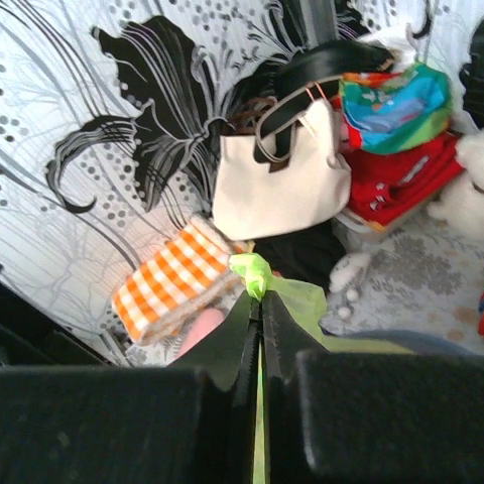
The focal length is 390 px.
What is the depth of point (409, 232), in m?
0.748
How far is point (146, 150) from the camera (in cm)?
71.7
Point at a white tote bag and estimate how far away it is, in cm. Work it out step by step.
Position in the image: (271, 192)
Edges: (260, 119), (291, 231)
Size in the image = √((291 - 260)² + (231 - 119)²) = 116 px
Actual size ≈ 20.5 cm
Distance = focal length × actual size / size in the image = 390 × 20.5 / 116 = 68.9 cm
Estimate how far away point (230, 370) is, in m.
0.074
